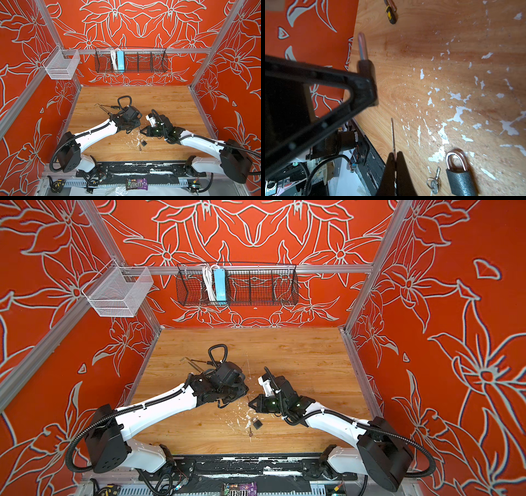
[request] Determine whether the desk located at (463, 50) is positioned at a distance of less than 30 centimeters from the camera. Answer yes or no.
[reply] yes
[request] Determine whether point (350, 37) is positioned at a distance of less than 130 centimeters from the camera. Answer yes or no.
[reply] yes
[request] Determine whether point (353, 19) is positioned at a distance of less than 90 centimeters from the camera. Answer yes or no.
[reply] yes
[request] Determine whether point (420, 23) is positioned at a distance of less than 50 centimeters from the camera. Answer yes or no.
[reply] yes
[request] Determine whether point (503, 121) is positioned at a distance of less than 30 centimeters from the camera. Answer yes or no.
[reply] yes
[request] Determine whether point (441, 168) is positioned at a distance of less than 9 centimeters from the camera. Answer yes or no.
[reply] no
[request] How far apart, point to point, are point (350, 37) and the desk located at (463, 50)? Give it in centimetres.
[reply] 60.5 centimeters
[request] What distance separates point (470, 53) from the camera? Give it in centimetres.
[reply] 15.5 centimeters
